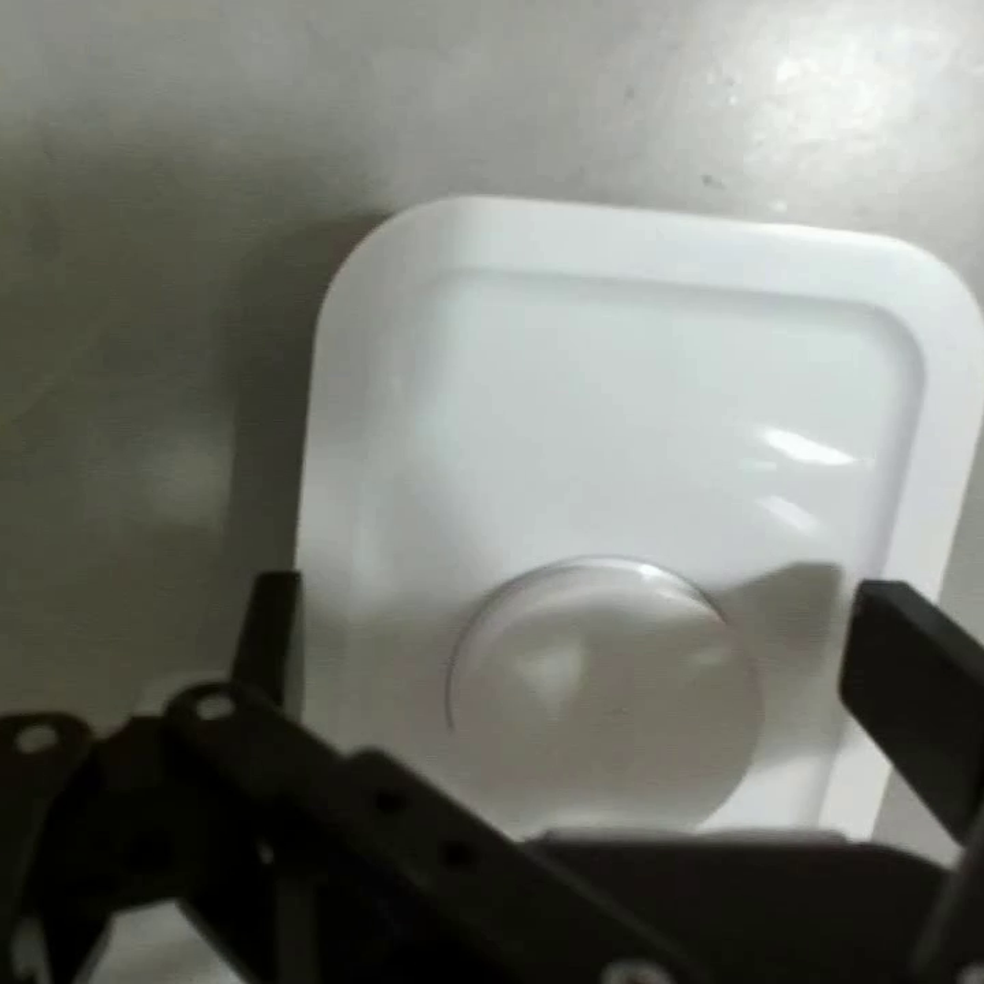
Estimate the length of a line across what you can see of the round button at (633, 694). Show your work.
True span ≈ 5.8 cm
Edges: (447, 700), (758, 690)
Span in pixels = √((758 - 447)² + (700 - 690)²) = 311 px
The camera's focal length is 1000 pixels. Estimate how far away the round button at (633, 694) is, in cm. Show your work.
Distance = focal length × true span / span in pixels = 1000 × 5.8 / 311 = 18.6 cm
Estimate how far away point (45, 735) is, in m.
0.107
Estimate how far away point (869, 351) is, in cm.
17.1
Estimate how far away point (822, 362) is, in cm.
17.2
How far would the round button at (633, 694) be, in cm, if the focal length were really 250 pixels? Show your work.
Distance = focal length × true span / span in pixels = 250 × 5.8 / 311 = 4.7 cm
